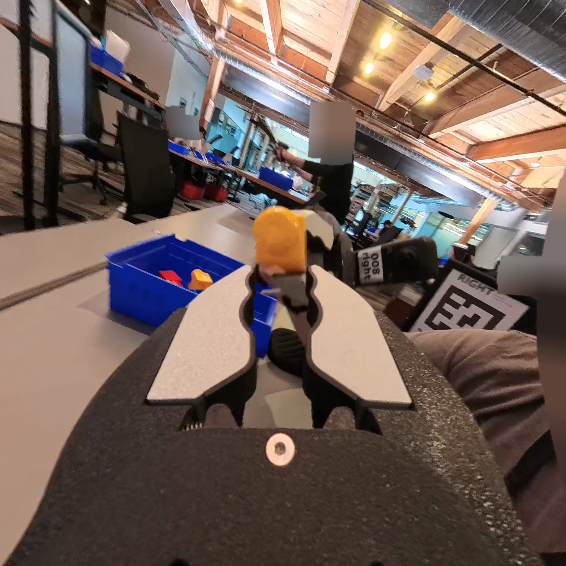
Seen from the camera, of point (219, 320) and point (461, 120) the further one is point (461, 120).
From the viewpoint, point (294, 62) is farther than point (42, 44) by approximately 11.1 feet.
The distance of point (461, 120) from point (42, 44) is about 17.7 feet.
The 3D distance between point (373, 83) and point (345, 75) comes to 1.9 feet.
